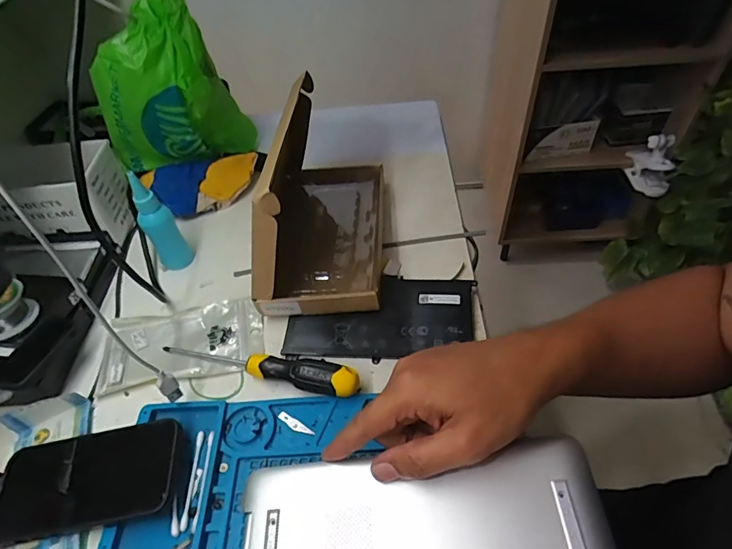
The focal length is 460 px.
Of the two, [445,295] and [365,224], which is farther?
[365,224]

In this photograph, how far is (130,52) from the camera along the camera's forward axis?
0.500 metres

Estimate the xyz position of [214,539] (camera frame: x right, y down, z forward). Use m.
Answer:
(-0.113, 0.198, 0.337)

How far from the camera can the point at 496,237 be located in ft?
4.923

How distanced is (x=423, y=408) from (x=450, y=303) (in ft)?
0.591

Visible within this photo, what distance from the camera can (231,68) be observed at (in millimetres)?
1735

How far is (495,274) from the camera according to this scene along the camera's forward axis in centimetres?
155.0

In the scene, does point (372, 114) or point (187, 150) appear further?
point (372, 114)

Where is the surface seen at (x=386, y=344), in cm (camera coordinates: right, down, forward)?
(2.0, 6.7, 43.3)

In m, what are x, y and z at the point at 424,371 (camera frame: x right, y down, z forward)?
(0.039, 0.064, 0.298)

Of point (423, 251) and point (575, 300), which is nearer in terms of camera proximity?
point (423, 251)

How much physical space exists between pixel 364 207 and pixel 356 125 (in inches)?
8.44

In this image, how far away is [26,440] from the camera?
1.325 feet

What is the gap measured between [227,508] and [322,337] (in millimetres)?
166

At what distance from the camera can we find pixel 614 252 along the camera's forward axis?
4.065ft

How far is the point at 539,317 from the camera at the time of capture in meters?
1.576

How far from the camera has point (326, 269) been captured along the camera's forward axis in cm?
47.3

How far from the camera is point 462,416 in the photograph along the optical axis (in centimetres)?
28.1

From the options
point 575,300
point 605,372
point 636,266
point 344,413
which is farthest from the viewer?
point 575,300

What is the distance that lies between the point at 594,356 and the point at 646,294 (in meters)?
0.085

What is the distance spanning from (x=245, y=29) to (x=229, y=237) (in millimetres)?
1273

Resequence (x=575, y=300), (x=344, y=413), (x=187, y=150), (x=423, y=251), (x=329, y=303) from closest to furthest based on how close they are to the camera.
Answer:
(x=344, y=413), (x=329, y=303), (x=423, y=251), (x=187, y=150), (x=575, y=300)
